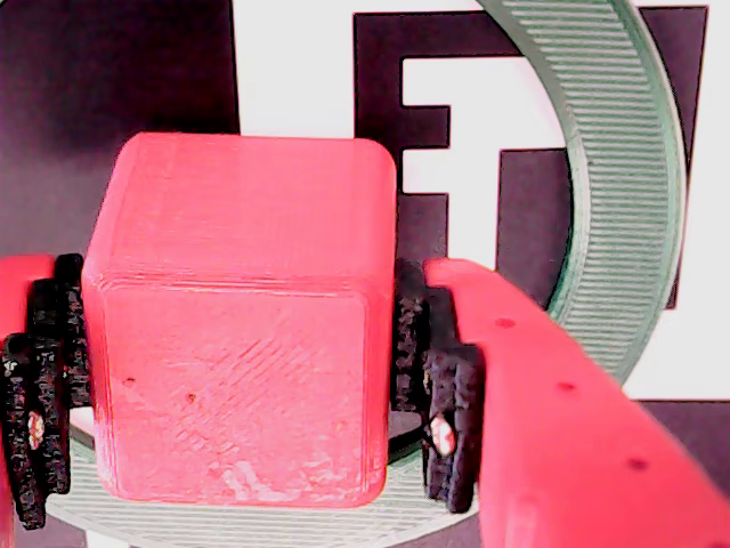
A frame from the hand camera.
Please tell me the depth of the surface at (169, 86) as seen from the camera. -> approximately 6.3 centimetres
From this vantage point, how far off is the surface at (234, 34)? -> approximately 6.1 centimetres
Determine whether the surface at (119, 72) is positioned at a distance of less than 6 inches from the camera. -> yes
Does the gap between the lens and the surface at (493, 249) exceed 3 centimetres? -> yes
